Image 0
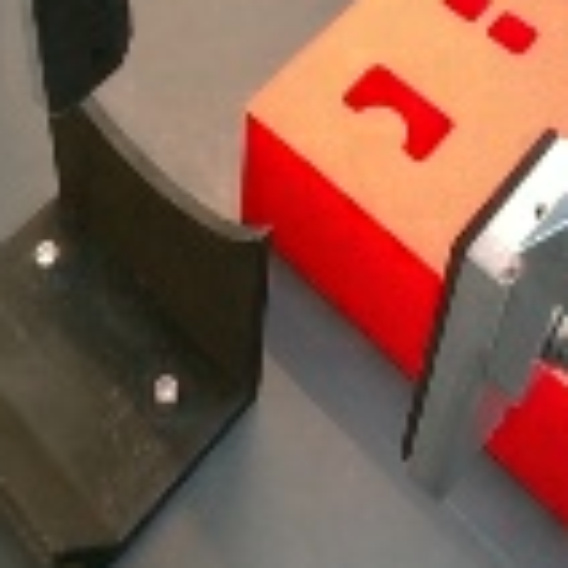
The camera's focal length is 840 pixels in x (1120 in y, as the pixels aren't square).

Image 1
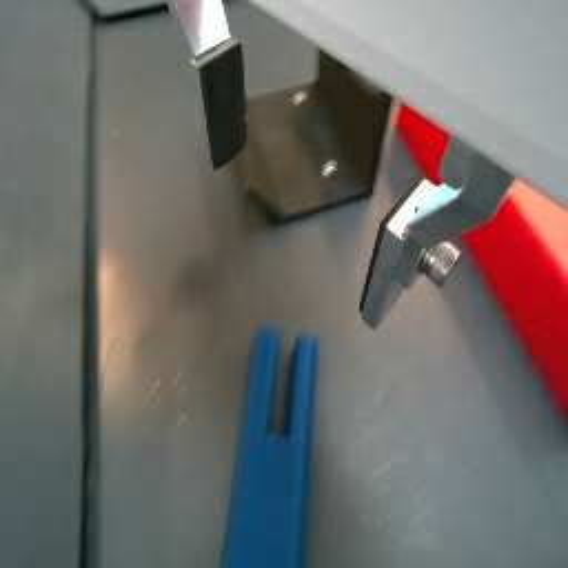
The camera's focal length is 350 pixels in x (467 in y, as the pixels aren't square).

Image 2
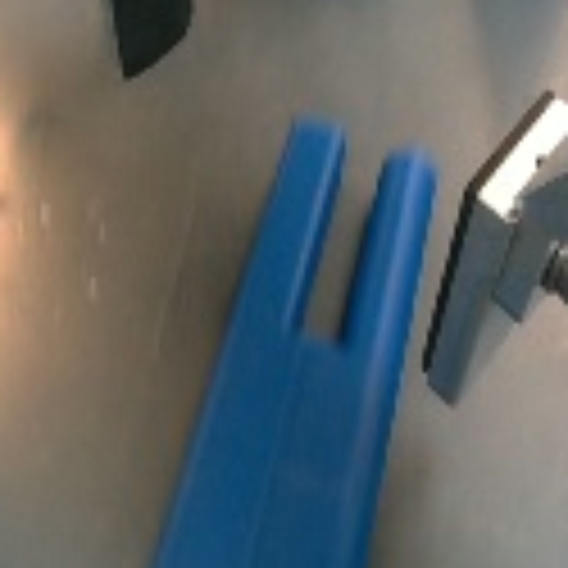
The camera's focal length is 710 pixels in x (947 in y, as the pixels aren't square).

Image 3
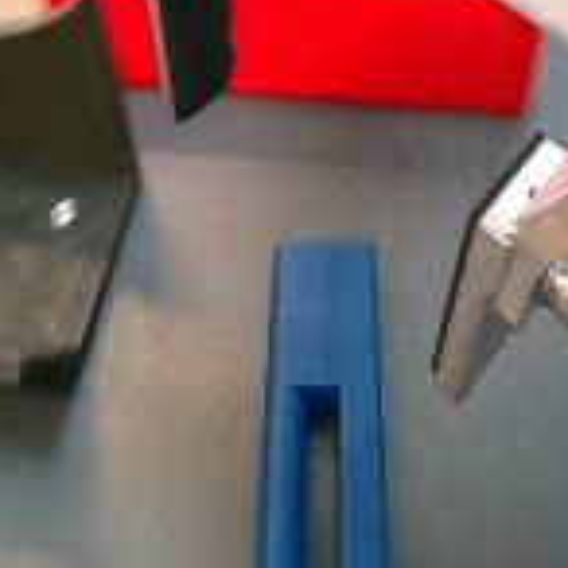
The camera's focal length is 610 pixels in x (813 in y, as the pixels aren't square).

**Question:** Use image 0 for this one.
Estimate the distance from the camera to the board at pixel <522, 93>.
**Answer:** approximately 0.370 m

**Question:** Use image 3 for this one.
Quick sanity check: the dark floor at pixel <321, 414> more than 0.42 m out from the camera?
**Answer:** no

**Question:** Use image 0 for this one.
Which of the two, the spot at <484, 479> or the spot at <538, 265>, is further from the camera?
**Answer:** the spot at <484, 479>

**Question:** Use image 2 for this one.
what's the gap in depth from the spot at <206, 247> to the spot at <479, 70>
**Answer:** approximately 0.034 m

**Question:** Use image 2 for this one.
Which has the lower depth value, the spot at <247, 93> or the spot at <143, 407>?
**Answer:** the spot at <143, 407>

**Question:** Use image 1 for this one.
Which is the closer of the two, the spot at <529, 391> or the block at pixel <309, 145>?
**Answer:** the spot at <529, 391>

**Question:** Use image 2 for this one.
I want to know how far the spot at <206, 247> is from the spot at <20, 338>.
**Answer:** approximately 0.050 m

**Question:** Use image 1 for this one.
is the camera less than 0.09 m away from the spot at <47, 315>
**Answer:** no

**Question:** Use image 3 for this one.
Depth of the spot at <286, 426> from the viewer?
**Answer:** approximately 0.195 m

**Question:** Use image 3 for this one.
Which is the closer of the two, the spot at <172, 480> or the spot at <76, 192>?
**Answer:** the spot at <172, 480>

